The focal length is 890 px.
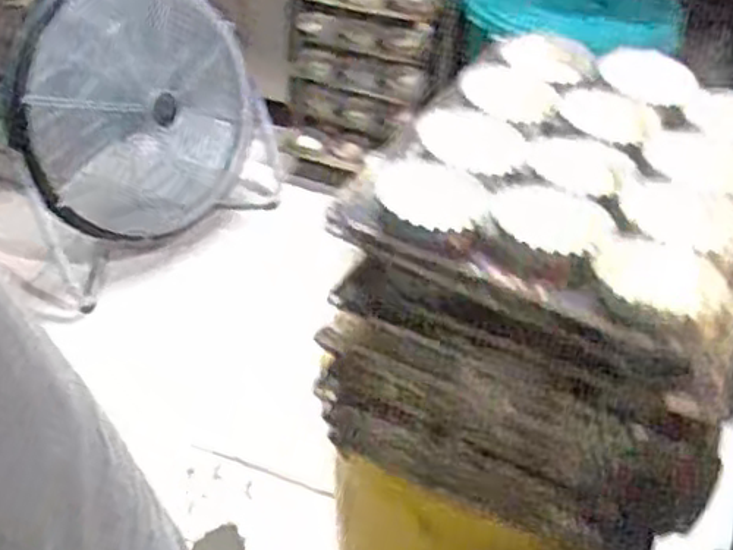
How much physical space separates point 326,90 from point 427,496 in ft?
3.975

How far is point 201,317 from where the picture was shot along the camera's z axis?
88.13 inches

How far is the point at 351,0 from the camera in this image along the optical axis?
1763 mm

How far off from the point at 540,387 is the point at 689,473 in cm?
13.8

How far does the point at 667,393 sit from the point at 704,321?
7.5cm

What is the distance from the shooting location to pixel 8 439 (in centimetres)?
19.9

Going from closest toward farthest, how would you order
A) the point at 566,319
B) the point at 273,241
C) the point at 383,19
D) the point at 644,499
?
the point at 566,319
the point at 644,499
the point at 383,19
the point at 273,241

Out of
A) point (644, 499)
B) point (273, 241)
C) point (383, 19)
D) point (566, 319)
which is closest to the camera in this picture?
point (566, 319)

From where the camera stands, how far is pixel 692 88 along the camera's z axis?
3.015ft

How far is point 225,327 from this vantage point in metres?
2.232

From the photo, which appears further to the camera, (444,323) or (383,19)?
(383,19)

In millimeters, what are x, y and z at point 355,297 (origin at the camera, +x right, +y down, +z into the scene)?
(-10, 19, 780)

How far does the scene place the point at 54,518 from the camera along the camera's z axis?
0.218 metres

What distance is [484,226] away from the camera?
0.717m

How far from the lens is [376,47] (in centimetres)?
181.3

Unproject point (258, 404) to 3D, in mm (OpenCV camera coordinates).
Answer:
(-273, 326, 2246)

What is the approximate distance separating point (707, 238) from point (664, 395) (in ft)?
0.447

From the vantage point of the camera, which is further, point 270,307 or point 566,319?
point 270,307

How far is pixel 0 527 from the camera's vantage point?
0.663ft

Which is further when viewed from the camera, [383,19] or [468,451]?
[383,19]

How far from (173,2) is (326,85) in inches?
14.64

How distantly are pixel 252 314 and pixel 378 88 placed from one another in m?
0.666

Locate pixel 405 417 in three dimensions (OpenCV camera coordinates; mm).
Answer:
(36, 132, 829)
